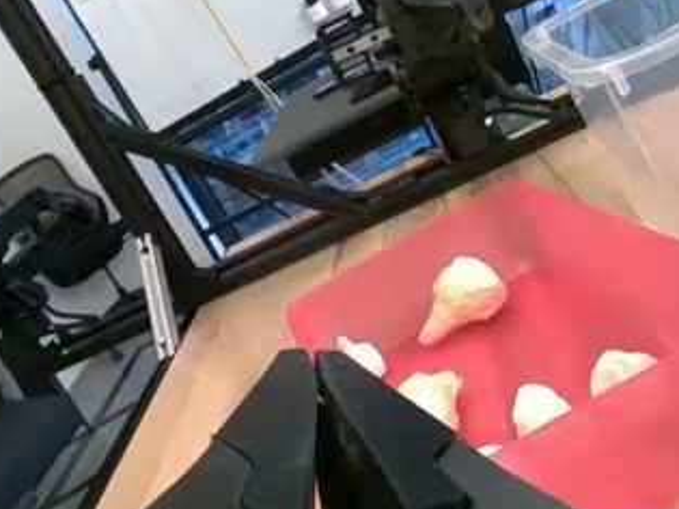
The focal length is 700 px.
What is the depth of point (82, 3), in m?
3.424
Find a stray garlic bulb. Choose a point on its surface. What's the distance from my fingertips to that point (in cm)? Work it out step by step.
Where the fingertips would meet: at (325, 378), depth ≈ 10.9 cm
Stray garlic bulb: at (470, 290), depth ≈ 46.2 cm
Forward = object depth - fingertip depth = 46.2 - 10.9 = 35.3 cm
Right of the fingertips ≈ 13.0 cm
Down from the fingertips ≈ 0.2 cm
Total distance = √(forward² + right² + down²) = √(35.3² + 13.0² + 0.2²) = 37.6 cm
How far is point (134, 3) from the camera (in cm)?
338.4
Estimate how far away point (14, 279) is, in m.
0.866
